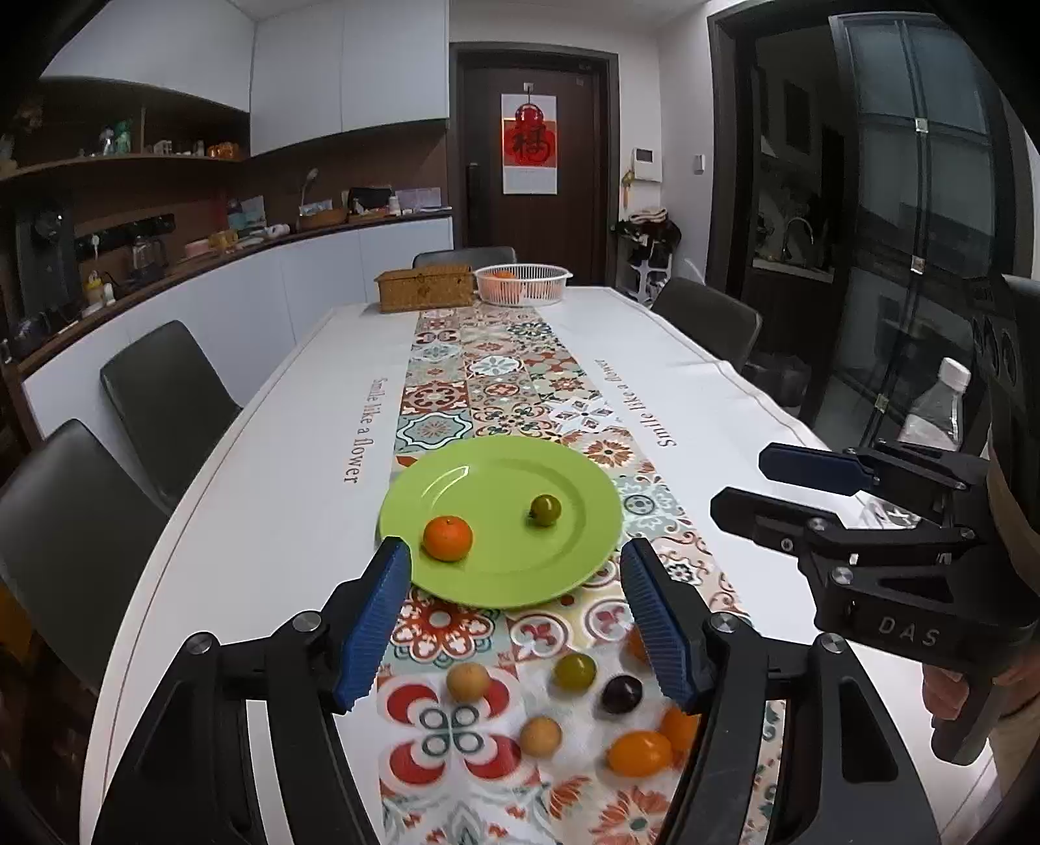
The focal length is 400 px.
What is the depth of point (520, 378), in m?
0.628
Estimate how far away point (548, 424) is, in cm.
51.2
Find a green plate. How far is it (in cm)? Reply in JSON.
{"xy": [485, 482], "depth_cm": 40.6}
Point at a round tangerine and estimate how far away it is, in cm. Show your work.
Position in the image: (446, 538)
Opposite edges: (422, 538), (472, 538)
Size in the image = 472 - 422 = 50 px
Actual size ≈ 4.1 cm
Depth = focal length × actual size / size in the image = 400 × 4.1 / 50 = 32.8 cm
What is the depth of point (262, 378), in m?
1.440
